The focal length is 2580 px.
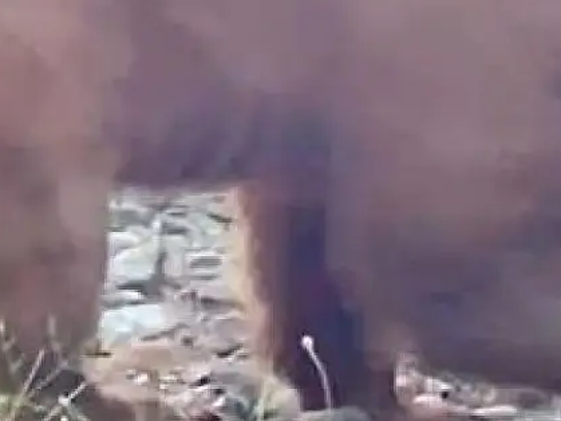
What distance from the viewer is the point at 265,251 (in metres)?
4.45

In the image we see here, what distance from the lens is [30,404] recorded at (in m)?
3.82

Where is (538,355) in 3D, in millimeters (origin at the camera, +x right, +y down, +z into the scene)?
(409, 230, 4087)

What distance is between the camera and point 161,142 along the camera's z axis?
3.90 meters

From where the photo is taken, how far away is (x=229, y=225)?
5187mm

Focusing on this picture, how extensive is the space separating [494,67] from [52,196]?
73cm

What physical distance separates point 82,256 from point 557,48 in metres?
0.82

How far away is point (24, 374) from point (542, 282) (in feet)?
2.75

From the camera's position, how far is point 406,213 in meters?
3.95

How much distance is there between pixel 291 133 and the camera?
3985 mm

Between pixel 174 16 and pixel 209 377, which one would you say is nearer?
pixel 174 16

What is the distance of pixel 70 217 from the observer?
3716mm

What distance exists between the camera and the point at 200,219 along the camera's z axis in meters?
5.78

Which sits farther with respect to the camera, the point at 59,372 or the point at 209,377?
the point at 209,377

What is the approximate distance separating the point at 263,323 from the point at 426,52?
2.62 feet

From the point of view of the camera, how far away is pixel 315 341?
4.43 m

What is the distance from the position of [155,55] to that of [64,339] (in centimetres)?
44

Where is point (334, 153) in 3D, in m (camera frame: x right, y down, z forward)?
(0.08, -0.09, 3.99)

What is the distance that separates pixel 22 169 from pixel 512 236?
0.81m

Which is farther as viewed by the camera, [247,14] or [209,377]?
[209,377]

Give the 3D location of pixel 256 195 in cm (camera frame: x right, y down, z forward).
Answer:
(-4, -3, 436)
